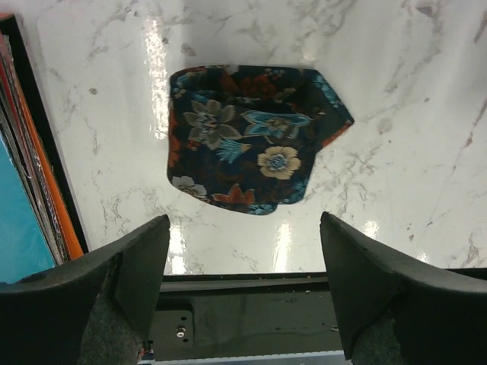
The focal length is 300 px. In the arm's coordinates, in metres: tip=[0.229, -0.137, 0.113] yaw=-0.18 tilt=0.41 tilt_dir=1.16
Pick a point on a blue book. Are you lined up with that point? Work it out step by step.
Blue book: at (26, 256)
Going straight down, the gripper lands at: (237, 179)
Offset right in the image ≈ -0.169 m
Offset up in the image ≈ -0.073 m
Image right, in the arm's axes = (cos(yaw), sin(yaw)) = (cos(-0.18), sin(-0.18)) = (0.984, -0.179)
Image up, in the arm's axes = (-sin(yaw), cos(yaw)) = (0.179, 0.984)
Move = offset right · image right + offset up · image up = -0.169 · (0.984, -0.179) + (-0.073) · (0.179, 0.984) = (-0.179, -0.042) m
Goal = tip + move = (0.229, -0.137) + (-0.179, -0.042) = (0.050, -0.179) m
Distance to move = √((-0.179)² + (-0.042)²) = 0.184 m
Lined up (within 0.02 m)? 0.184 ≥ 0.02, so no
